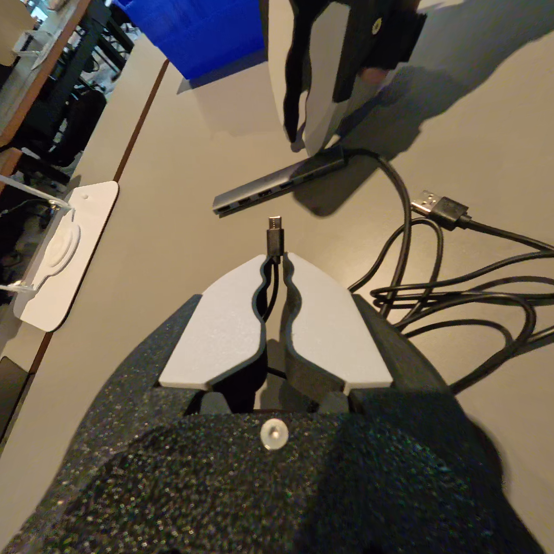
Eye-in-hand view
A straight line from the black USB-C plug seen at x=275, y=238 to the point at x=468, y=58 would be 19.9cm long.
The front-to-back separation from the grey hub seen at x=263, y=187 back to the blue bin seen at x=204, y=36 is 8.0cm.
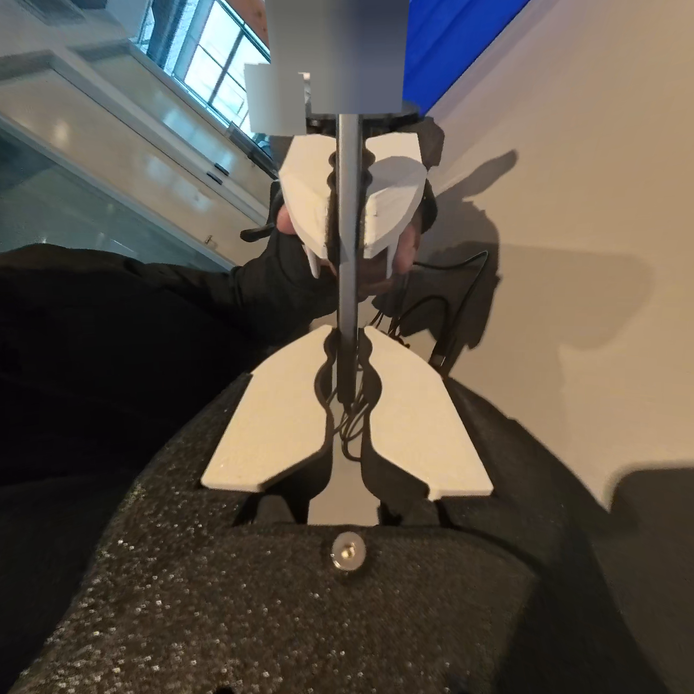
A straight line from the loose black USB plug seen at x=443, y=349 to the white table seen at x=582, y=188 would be 12.7cm long.
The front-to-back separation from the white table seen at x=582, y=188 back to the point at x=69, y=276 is 12.8cm.
